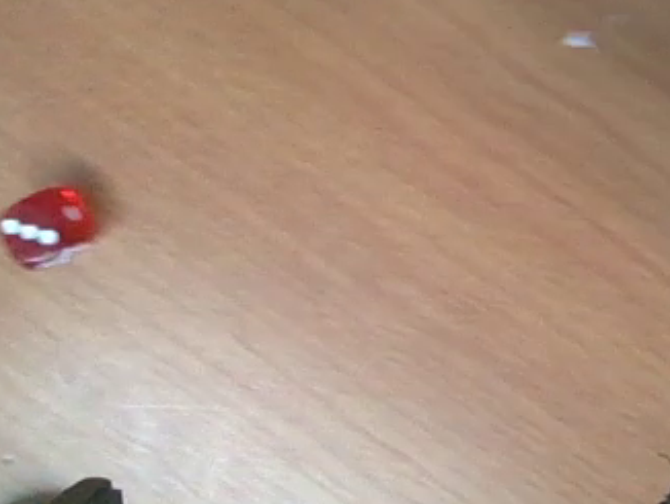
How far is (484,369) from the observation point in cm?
19.2

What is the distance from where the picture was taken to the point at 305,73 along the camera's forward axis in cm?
19.2

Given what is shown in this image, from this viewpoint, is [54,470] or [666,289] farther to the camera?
[54,470]

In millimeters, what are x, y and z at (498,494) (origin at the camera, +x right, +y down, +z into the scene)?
(40, 59, 195)

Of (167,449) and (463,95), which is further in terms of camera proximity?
(167,449)

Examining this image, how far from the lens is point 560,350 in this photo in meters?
0.19

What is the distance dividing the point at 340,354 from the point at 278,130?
56mm

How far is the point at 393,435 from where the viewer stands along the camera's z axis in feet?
0.65

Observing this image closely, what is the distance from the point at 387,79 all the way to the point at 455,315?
0.06 m

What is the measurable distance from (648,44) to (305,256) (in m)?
0.09

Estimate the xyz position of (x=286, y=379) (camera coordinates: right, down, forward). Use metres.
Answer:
(-0.012, 0.032, 0.202)

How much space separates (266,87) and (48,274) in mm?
75

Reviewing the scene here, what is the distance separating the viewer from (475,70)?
18.4cm

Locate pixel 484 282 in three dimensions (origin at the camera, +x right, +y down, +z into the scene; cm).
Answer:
(3.5, 0.7, 18.9)

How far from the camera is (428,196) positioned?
0.19 metres

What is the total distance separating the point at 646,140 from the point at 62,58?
143mm

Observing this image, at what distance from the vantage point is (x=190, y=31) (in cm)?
19.6

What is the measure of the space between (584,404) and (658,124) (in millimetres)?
67

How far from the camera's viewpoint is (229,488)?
20.9 centimetres

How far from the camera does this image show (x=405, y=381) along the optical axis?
196mm

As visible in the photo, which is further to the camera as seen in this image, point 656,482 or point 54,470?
point 54,470
